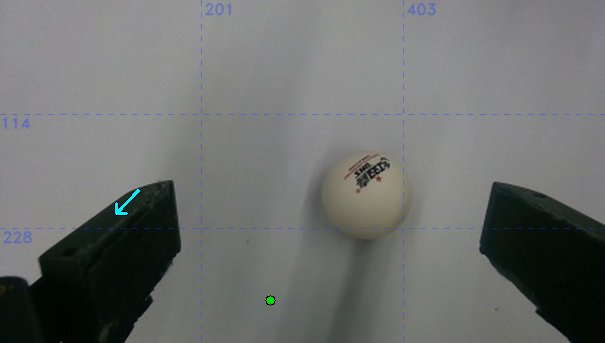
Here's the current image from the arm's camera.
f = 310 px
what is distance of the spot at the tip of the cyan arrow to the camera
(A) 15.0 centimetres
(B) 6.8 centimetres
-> B
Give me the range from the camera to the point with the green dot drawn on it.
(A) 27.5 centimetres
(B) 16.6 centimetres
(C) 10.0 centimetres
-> B
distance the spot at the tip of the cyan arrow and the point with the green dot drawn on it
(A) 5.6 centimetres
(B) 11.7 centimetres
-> B
